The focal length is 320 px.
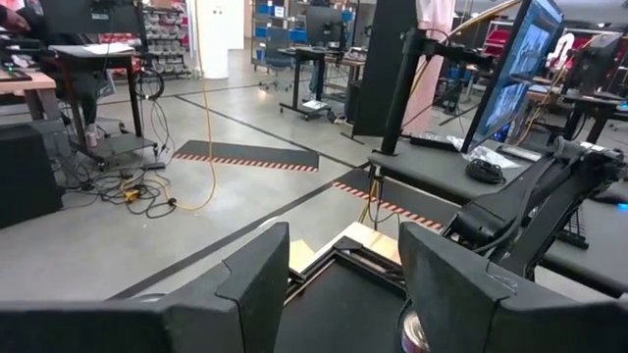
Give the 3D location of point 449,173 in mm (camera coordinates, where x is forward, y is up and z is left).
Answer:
(993, 20, -417)

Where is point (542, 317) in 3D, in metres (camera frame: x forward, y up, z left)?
(0.048, -0.021, -0.034)

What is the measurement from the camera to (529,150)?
1238mm

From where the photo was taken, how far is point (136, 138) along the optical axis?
323.7 centimetres

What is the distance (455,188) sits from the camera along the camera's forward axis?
910 millimetres

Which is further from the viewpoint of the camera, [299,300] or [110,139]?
[110,139]

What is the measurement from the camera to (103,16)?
8.272 feet

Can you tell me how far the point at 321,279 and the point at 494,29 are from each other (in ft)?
19.031

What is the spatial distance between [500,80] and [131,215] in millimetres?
2412

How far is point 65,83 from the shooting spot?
95.46 inches

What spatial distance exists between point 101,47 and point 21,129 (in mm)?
944

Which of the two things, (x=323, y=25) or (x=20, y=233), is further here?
(x=323, y=25)

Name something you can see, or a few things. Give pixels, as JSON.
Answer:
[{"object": "can", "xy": [417, 333]}]

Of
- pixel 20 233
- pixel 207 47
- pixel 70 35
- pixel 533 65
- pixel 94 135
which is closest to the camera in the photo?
pixel 533 65

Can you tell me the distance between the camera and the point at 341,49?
4.580m

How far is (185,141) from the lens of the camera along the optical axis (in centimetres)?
360.5

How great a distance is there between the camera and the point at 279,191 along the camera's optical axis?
2842mm

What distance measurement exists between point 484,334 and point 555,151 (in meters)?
0.547
